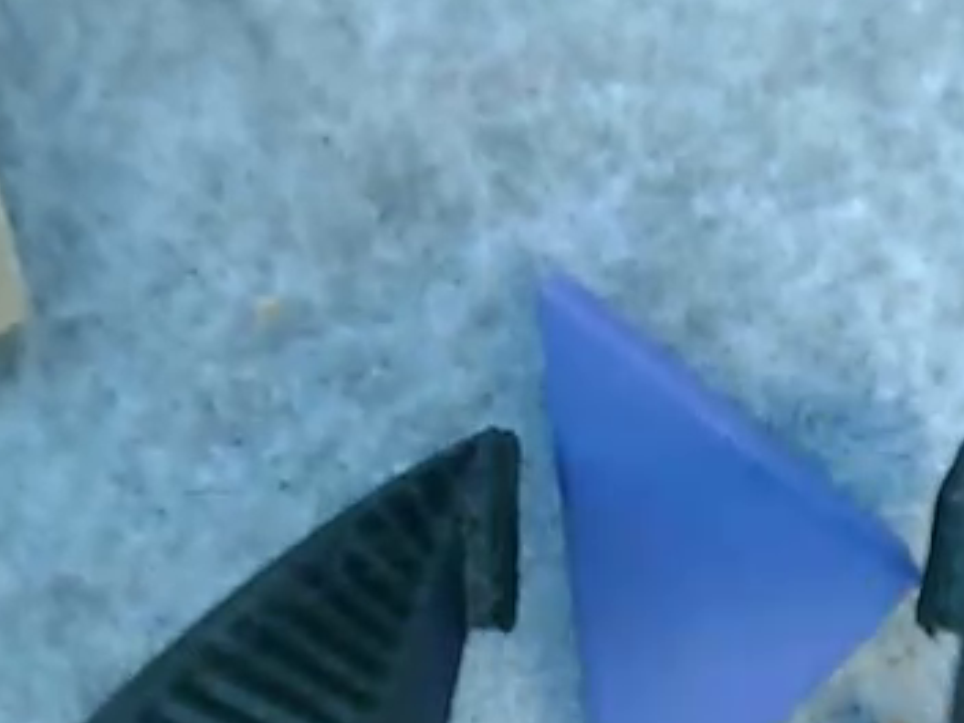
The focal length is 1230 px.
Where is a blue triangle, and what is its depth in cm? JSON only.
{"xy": [729, 579], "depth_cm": 11.6}
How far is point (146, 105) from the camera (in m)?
0.124
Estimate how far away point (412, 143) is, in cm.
12.2
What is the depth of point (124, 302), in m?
0.128
